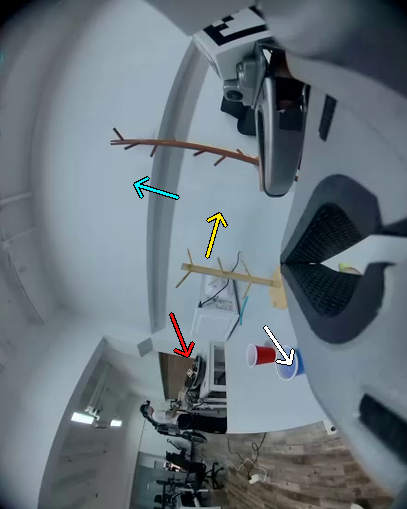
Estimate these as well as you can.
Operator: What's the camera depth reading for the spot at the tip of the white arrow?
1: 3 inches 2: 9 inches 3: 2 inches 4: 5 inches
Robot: 2
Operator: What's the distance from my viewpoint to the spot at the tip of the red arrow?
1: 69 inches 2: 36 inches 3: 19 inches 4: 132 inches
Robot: 1
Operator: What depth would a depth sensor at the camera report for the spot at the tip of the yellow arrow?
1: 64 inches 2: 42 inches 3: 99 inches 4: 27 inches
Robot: 2
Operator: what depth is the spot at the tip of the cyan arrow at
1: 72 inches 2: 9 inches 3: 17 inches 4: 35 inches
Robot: 4
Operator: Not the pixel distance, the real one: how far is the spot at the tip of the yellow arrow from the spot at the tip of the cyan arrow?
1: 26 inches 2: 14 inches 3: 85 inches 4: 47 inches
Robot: 1
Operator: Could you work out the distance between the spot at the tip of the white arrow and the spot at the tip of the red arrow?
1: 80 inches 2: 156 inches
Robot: 1
